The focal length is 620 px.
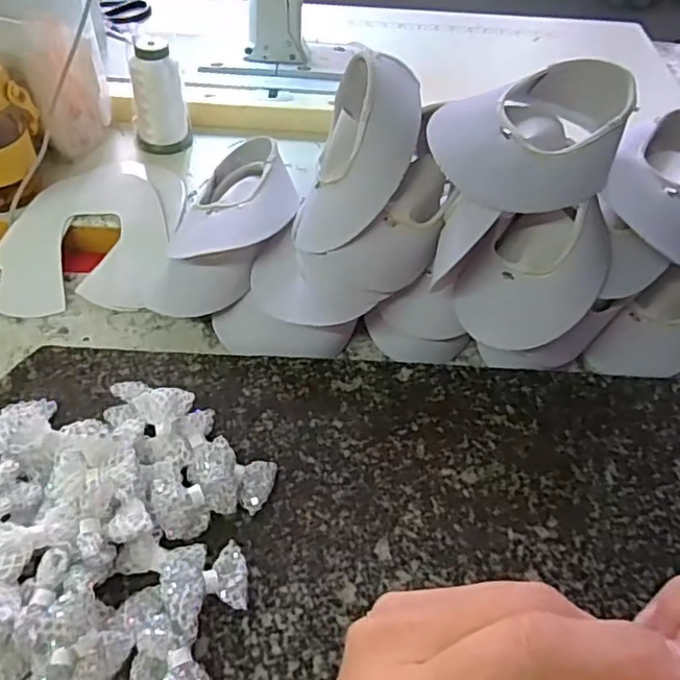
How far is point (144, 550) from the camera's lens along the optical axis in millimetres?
414

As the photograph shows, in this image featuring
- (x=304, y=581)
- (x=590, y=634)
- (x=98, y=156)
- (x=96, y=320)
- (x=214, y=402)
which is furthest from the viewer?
(x=98, y=156)

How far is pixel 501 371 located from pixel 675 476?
5.71 inches

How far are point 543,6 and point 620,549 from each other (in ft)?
6.581

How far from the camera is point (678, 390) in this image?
52.6 centimetres

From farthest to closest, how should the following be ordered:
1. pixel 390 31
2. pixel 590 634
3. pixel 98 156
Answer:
pixel 390 31
pixel 98 156
pixel 590 634

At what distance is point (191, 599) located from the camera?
396 mm

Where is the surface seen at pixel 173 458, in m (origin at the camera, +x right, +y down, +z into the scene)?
(-0.114, 0.079, 0.440)

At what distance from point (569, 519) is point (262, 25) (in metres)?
0.643

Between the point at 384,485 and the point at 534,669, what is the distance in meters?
0.333

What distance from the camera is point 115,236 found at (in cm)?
60.0

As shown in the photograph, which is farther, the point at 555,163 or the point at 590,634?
the point at 555,163

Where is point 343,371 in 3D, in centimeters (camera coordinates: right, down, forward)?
(0.3, 2.4, 51.7)

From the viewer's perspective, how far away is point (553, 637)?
0.135 metres

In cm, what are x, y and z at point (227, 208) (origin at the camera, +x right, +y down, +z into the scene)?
(-9.6, -11.4, 52.0)

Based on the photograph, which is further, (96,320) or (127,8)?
(127,8)

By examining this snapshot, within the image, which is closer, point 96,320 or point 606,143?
point 606,143

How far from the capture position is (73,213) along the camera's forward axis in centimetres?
59.9

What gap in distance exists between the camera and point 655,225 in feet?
1.493

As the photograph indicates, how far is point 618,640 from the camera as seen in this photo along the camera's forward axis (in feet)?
0.453

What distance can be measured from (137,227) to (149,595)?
34.1 cm

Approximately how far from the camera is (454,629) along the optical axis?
0.157 m

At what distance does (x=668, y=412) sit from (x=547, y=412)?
0.325 feet
